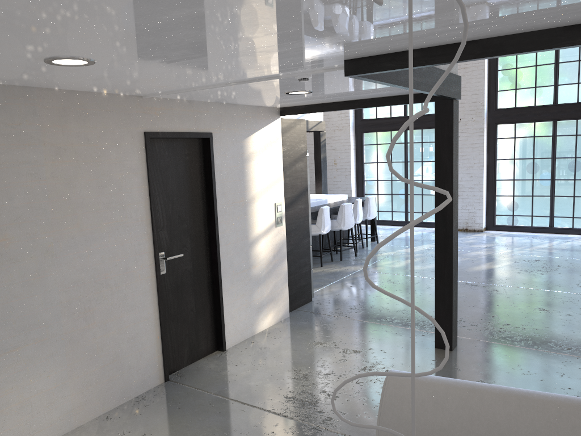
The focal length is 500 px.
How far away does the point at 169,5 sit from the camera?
5.13 ft

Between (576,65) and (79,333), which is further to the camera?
(576,65)

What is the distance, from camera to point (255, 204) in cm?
502

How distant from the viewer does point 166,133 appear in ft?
13.1

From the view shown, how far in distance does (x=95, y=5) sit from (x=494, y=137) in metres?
10.1

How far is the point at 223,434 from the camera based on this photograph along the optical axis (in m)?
3.31

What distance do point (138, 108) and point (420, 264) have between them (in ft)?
17.6

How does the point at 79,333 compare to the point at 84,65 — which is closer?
the point at 84,65

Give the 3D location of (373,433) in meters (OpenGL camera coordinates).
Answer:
(0.53, -1.34, -3.25)

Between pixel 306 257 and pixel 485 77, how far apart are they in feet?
21.0

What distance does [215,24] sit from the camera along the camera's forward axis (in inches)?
71.3

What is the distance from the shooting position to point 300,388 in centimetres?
391

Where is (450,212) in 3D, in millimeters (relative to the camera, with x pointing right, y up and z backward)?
(1373, 118, -4325)

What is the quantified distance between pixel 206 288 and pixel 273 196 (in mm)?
1256

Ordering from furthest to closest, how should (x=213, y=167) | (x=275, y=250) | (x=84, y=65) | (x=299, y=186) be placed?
1. (x=299, y=186)
2. (x=275, y=250)
3. (x=213, y=167)
4. (x=84, y=65)

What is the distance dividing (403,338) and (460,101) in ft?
23.0

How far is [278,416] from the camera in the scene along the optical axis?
351cm

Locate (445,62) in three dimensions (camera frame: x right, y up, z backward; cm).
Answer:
(73, 77, -236)

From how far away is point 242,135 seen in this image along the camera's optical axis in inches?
189

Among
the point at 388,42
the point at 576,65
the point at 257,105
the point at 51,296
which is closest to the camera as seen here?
the point at 388,42

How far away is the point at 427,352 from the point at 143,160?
292 cm

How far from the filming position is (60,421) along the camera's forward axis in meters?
3.37

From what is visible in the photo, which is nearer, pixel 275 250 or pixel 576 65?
pixel 275 250
